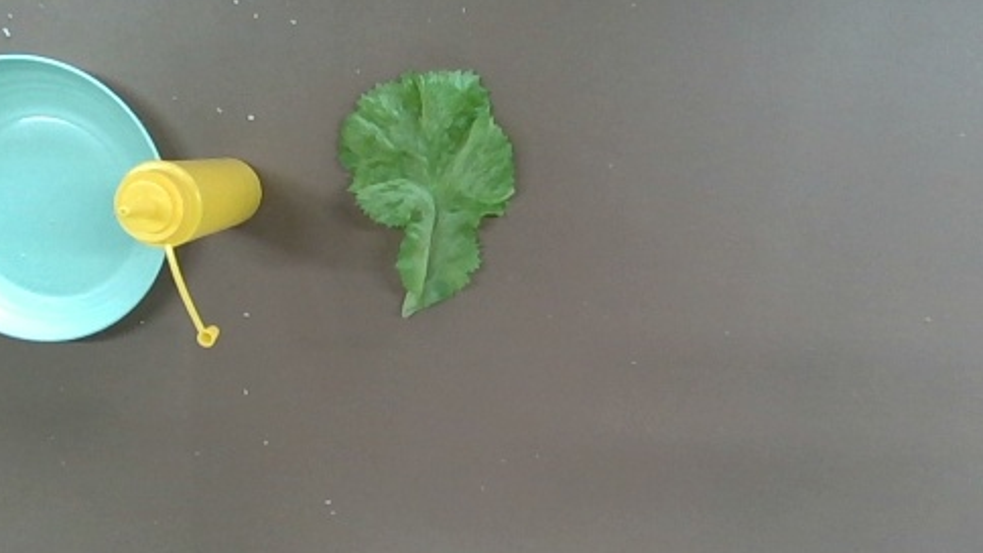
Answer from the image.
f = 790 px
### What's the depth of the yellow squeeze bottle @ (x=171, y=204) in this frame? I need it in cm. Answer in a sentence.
The camera sees the yellow squeeze bottle @ (x=171, y=204) at a depth of 41.4 cm.

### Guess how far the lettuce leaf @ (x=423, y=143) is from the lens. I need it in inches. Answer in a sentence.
Along the camera's viewing axis, the lettuce leaf @ (x=423, y=143) is 21.4 in out.

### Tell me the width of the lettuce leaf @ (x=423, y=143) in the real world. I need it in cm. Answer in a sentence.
The lettuce leaf @ (x=423, y=143) has a width of 10.9 cm.

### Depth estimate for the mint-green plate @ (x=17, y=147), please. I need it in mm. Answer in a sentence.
The mint-green plate @ (x=17, y=147) lies at roughly 556 mm from the camera.

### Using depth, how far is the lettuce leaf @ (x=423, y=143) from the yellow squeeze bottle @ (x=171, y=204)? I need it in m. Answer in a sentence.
The Euclidean distance from the lettuce leaf @ (x=423, y=143) to the yellow squeeze bottle @ (x=171, y=204) measures 0.193 m.

